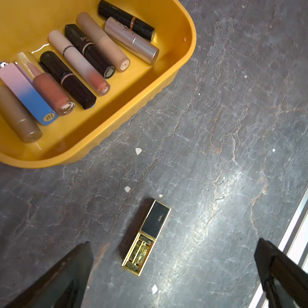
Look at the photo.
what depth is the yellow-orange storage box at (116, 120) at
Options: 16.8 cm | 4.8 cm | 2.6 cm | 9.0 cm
16.8 cm
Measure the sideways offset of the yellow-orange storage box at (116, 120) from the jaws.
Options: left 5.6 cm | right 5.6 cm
left 5.6 cm
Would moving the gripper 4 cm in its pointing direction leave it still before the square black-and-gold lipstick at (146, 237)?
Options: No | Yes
Yes
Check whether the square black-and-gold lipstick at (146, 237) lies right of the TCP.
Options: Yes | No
No
